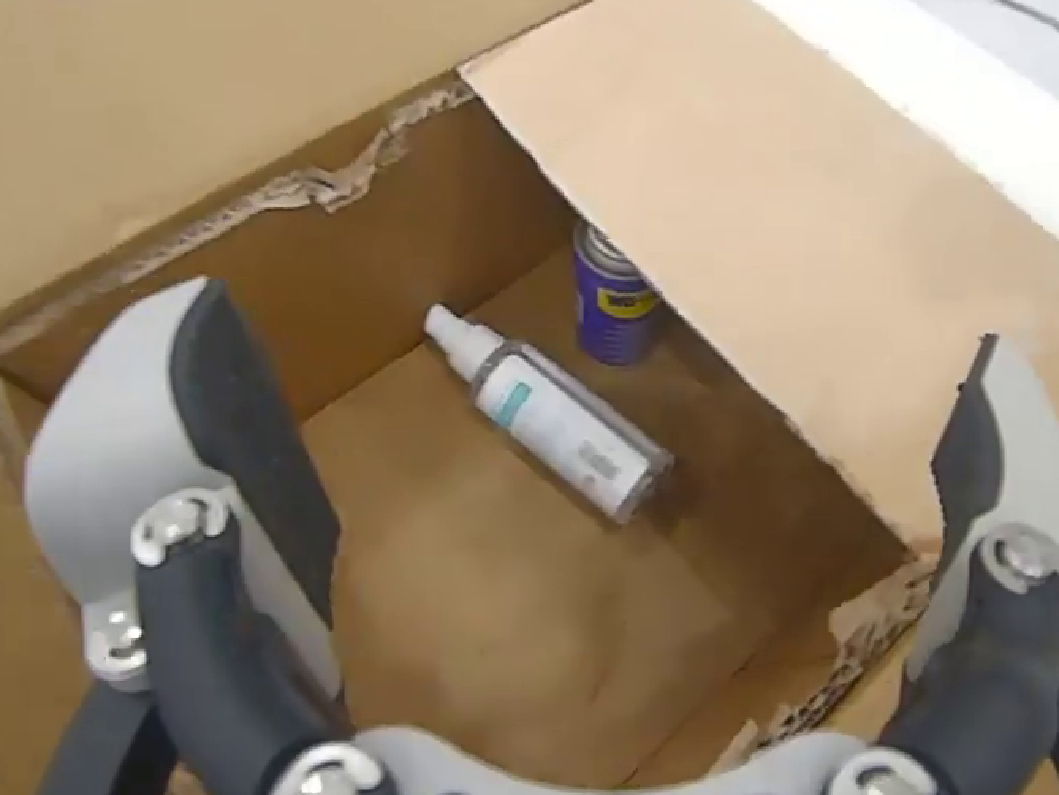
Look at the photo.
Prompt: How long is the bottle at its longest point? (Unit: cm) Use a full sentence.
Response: End to end, the bottle spans about 13.7cm.

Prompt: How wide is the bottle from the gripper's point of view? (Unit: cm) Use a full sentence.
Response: The breadth of the bottle is about 4.0cm.

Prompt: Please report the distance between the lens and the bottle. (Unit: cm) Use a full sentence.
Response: The camera sees the bottle at a depth of 33.9cm.

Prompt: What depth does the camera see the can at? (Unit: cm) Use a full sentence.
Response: The distance between the camera and the can comes out to 32.5cm.

